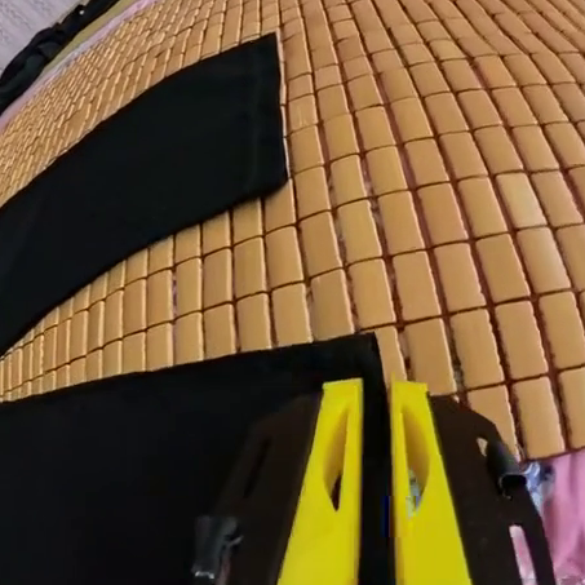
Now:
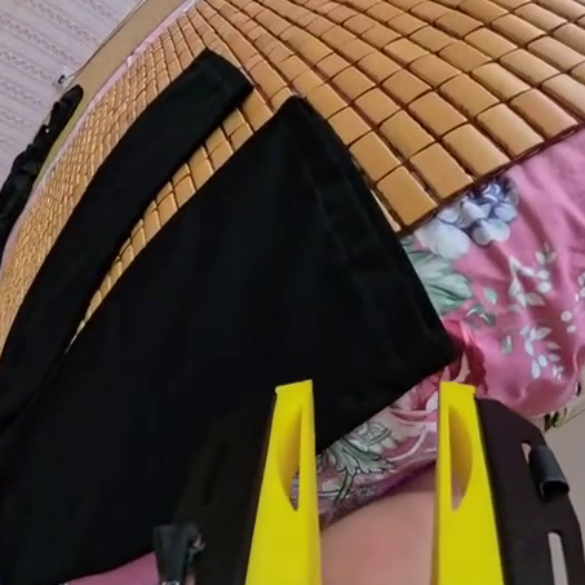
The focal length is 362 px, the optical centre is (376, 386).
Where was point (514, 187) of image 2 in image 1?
[552, 481]
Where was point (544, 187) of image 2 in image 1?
[577, 495]
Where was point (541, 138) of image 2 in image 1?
out of view
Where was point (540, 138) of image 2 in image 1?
out of view
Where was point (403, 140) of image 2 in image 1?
[470, 358]
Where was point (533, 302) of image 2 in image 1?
out of view
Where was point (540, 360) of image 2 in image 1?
out of view
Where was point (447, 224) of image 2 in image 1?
hidden
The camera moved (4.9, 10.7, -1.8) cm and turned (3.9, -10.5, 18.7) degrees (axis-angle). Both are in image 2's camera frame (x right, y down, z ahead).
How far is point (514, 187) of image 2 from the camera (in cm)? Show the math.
Same point in image 1: (552, 481)
Lens distortion: too large to triangulate
Estimated depth ≈ 14.0 cm
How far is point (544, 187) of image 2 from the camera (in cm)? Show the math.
Same point in image 1: (577, 495)
Lens distortion: too large to triangulate
Estimated depth ≈ 13.5 cm
